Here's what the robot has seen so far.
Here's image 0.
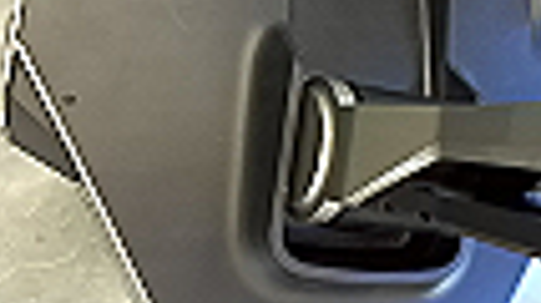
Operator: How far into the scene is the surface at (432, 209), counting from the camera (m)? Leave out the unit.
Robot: 0.278
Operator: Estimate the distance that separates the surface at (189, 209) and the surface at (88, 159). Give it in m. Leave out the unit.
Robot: 0.091
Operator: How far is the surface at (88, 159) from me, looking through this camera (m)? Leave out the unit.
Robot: 0.377
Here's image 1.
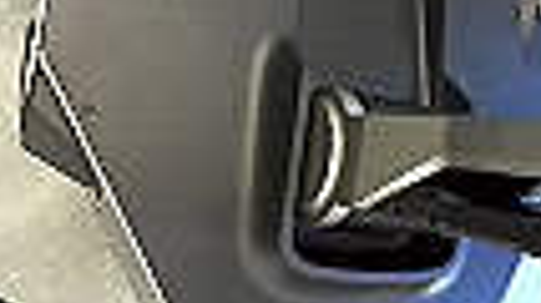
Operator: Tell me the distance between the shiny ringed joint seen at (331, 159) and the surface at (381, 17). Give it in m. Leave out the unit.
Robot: 0.259
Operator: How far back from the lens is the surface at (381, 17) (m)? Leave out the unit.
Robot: 0.551
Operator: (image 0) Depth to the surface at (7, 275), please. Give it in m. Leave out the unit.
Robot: 0.662
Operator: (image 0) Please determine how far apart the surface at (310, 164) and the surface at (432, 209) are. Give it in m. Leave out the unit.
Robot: 0.112
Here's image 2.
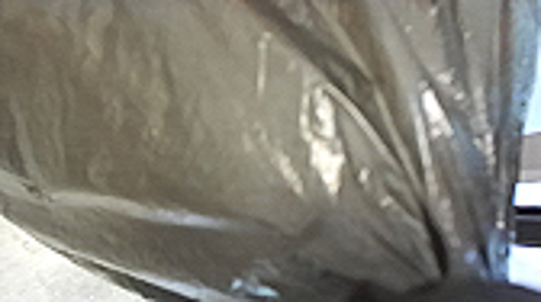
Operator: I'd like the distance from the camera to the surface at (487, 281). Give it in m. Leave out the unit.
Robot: 0.115
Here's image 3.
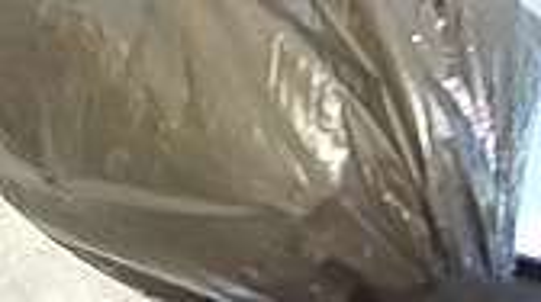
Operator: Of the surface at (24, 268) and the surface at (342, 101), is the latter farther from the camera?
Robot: No.
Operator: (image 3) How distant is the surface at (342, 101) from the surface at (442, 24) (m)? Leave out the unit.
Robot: 0.054
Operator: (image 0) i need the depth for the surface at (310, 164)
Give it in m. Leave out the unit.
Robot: 0.363
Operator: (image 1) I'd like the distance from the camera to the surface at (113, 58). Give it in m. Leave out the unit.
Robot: 0.401
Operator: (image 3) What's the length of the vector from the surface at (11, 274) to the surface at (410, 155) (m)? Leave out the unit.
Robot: 0.775
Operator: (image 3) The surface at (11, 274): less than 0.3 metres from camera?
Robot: No.
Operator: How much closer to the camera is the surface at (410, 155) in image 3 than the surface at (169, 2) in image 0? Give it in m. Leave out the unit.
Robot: 0.291
